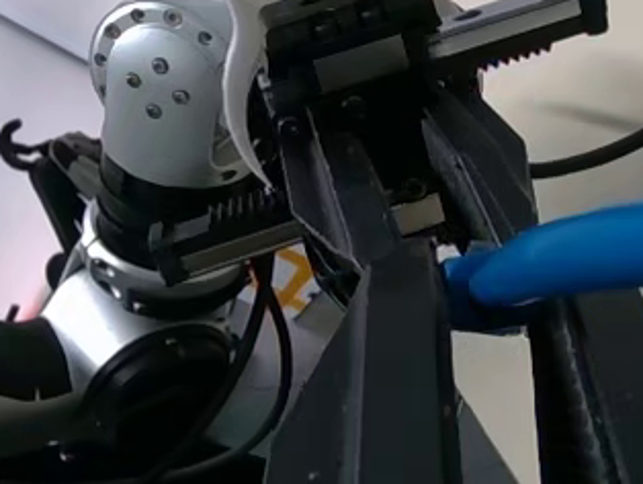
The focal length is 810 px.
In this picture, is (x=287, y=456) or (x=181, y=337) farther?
(x=181, y=337)

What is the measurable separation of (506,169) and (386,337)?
65 millimetres

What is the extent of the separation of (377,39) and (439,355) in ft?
0.32

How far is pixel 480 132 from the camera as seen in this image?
0.14 m

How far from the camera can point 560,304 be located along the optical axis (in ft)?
0.25

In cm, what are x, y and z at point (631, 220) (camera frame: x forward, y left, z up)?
(6.3, -2.5, 0.2)

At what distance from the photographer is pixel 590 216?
6.8cm

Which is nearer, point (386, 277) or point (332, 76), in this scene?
point (386, 277)

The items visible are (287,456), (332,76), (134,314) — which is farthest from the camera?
(134,314)

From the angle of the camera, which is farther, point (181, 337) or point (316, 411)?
point (181, 337)

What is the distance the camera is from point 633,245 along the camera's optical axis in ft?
0.21

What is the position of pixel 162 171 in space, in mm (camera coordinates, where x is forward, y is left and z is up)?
(273, 52, 24)

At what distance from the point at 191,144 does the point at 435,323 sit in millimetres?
201

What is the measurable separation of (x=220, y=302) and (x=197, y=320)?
0.037ft

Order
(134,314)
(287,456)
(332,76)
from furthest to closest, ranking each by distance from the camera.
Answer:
(134,314), (332,76), (287,456)

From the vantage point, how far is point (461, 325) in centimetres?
8.8

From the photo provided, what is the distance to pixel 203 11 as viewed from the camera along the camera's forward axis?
245 mm

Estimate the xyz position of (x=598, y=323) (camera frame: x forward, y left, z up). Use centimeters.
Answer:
(7.2, -2.5, -0.7)

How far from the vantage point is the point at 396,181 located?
0.17 m

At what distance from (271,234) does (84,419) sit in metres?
0.18

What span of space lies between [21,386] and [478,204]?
24.3 cm

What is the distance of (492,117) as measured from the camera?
148 millimetres

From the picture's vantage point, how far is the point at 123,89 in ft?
0.84
